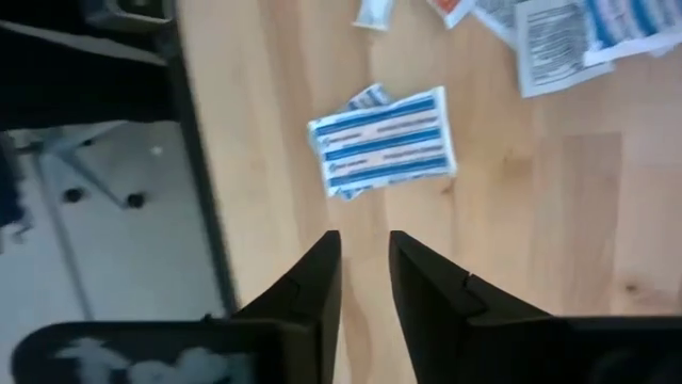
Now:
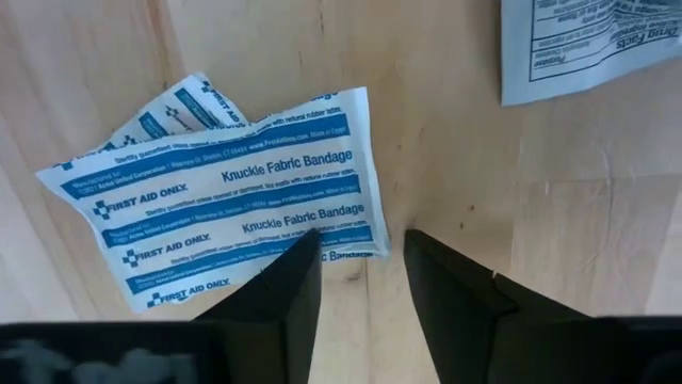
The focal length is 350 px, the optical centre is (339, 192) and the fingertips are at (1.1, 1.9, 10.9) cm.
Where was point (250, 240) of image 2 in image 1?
[386, 163]
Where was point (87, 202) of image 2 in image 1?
[322, 137]
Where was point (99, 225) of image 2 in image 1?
[324, 149]
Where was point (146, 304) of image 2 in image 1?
[334, 192]
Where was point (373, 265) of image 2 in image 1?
[457, 183]
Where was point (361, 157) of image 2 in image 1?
[441, 119]
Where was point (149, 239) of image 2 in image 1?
[342, 159]
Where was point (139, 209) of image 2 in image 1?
[340, 143]
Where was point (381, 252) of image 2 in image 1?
[452, 173]
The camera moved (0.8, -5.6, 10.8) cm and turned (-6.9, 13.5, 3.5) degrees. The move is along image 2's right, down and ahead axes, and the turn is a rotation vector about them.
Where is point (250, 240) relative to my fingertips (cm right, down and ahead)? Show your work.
Same point in image 1: (386, 163)
Lens distortion: small
Corrected for the turn = (386, 163) rotated by (6.9, -13.5, -3.5) degrees = (300, 120)
Shift in y = 120 - 240 = -120 px
Pixels from centre = 120 - 192 = -72 px
Depth = (focal length · move down - pixels from centre · move ahead) / shift = (350 · (-5.6) - (-72) · 10.8) / (-120) = (-1960 - (-777.6)) / (-120) = -1182.4 / (-120) = 9.9 cm
Right of the camera = (x - centre x) · depth / focal length = (250 - 339) · 9.9 / 350 = -2.5 cm
Down from the camera = (y - centre y) · depth / focal length = (240 - 192) · 9.9 / 350 = 1.4 cm
From the fingertips = (right, down, depth) - fingertips = (-2.5, 1.4, 9.9) - (1.1, 1.9, 10.9) = (-3.6, -0.5, -1.0) cm
Between the fingers? maybe
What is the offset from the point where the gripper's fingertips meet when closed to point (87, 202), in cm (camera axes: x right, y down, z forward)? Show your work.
Same point in image 1: (322, 137)
Lens distortion: small
Corrected for the turn = (322, 137) rotated by (6.9, -13.5, -3.5) degrees = (230, 93)
Shift in x = 230 - 87 = 143 px
Pixels from centre = 230 - 339 = -109 px
Depth = (focal length · move right - pixels from centre · move ahead) / shift = (350 · 0.8 - (-109) · 10.8) / 143 = (280 - (-1177.2)) / 143 = 1457.2 / 143 = 10.2 cm
Right of the camera = (x - centre x) · depth / focal length = (87 - 339) · 10.2 / 350 = -7.3 cm
Down from the camera = (y - centre y) · depth / focal length = (202 - 192) · 10.2 / 350 = 0.3 cm
From the fingertips = (right, down, depth) - fingertips = (-7.3, 0.3, 10.2) - (1.1, 1.9, 10.9) = (-8.4, -1.6, -0.7) cm
Between the fingers? no
